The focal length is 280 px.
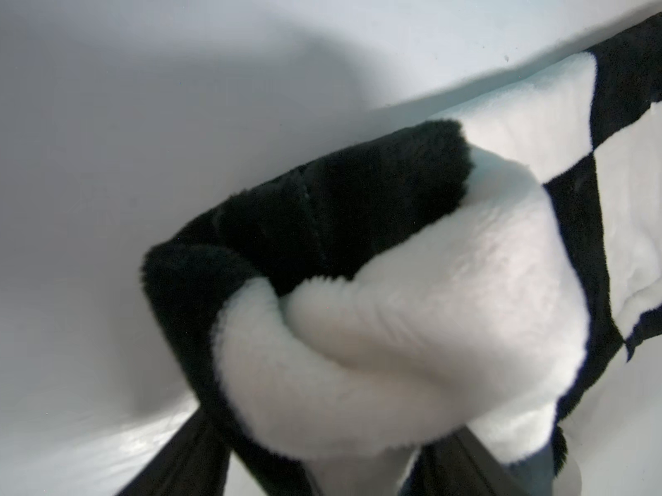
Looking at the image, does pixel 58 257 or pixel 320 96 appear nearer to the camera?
pixel 58 257

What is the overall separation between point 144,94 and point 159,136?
0.042ft

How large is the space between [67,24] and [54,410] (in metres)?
0.113

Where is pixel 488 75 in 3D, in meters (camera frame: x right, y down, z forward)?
(0.088, -0.091, 0.156)

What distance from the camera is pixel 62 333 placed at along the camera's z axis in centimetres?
8.8

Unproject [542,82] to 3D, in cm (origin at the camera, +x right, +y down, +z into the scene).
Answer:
(12.6, -9.2, 16.4)

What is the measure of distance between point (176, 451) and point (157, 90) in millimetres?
101

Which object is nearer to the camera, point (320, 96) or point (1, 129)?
point (1, 129)

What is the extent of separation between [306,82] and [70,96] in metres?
0.078

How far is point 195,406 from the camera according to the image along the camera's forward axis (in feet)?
0.356

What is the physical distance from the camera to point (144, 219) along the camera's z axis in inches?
3.72

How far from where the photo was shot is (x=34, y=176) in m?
0.082

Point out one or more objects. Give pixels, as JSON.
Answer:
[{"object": "roll", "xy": [407, 321]}]

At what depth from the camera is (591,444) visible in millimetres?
263

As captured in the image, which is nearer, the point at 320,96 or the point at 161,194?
the point at 161,194

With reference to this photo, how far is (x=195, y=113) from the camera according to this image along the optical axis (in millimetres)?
97

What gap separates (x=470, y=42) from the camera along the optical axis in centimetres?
14.9

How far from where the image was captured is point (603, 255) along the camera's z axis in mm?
217
